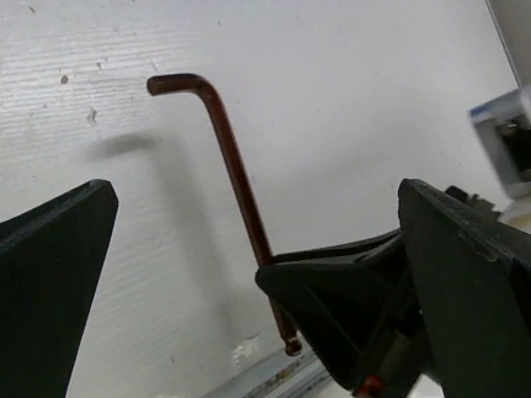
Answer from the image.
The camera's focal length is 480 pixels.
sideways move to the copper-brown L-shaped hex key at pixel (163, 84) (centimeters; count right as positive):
-6
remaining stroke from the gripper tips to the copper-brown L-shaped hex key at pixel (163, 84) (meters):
0.13
